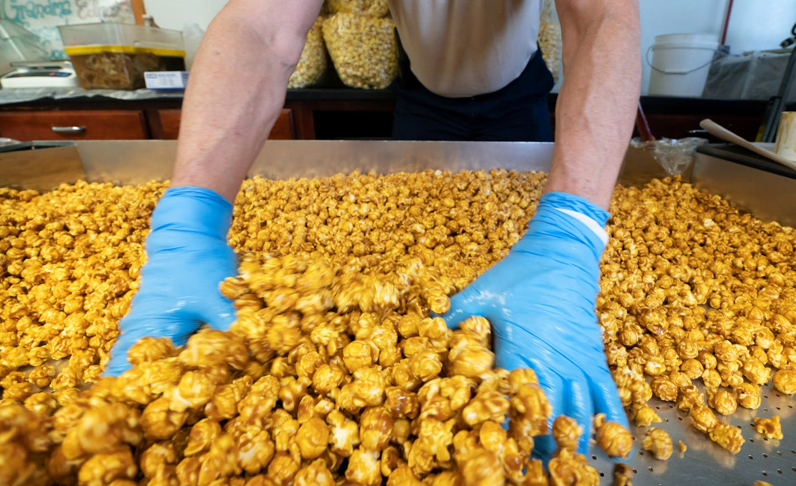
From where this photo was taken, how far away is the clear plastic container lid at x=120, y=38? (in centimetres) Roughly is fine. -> The clear plastic container lid at x=120, y=38 has a depth from the camera of 149 cm.
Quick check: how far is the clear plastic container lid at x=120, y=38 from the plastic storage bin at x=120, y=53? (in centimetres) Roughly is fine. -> The plastic storage bin at x=120, y=53 lies at a distance from the clear plastic container lid at x=120, y=38 of about 5 cm.
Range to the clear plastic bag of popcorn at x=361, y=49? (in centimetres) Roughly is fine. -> From the lens, the clear plastic bag of popcorn at x=361, y=49 is about 137 cm away.
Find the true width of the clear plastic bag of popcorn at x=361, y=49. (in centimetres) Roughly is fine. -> The width of the clear plastic bag of popcorn at x=361, y=49 is 25 cm.
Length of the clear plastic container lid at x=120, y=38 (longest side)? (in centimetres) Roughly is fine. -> The object referred to as the clear plastic container lid at x=120, y=38 is roughly 36 cm long.
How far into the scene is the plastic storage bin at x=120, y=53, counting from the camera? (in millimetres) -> The plastic storage bin at x=120, y=53 is at a depth of 1484 mm.
